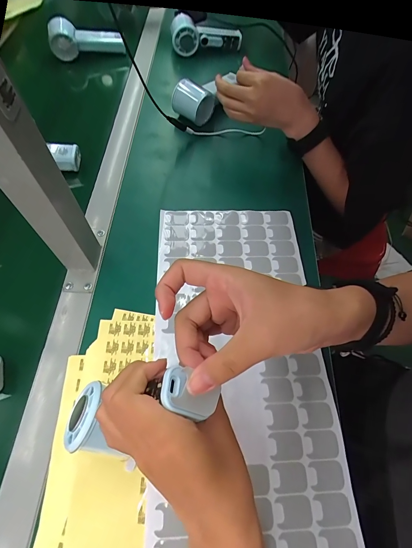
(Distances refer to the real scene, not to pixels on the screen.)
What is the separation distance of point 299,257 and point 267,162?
0.192m

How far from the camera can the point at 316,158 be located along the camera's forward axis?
0.458m

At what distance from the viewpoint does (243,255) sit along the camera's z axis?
0.399 meters

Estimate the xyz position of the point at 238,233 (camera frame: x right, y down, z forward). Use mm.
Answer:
(47, -59, 414)

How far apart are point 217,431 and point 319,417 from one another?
0.160m

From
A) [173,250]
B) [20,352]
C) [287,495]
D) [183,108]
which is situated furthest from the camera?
[20,352]

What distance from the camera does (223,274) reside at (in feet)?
0.643

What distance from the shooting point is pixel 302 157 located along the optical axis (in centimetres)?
46.4

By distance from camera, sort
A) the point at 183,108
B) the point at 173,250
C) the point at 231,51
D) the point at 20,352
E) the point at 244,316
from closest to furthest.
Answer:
the point at 244,316 → the point at 173,250 → the point at 183,108 → the point at 231,51 → the point at 20,352

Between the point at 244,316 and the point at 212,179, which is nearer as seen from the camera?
the point at 244,316

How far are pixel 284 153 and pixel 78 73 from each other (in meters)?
0.499

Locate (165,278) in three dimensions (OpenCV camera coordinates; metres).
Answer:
(-0.029, 0.003, 0.208)

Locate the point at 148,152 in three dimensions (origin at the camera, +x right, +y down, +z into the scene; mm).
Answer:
(-98, -205, 488)

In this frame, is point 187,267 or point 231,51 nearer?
point 187,267

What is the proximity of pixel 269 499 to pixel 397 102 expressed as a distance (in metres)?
0.450

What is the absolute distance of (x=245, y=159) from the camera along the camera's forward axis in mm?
502

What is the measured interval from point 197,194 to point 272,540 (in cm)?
41.7

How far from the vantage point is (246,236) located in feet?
1.350

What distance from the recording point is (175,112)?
20.47 inches

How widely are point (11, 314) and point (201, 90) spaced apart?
0.650 m

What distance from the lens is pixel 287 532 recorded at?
0.263m

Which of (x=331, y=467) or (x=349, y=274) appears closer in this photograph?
(x=331, y=467)

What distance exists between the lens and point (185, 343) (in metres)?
0.204
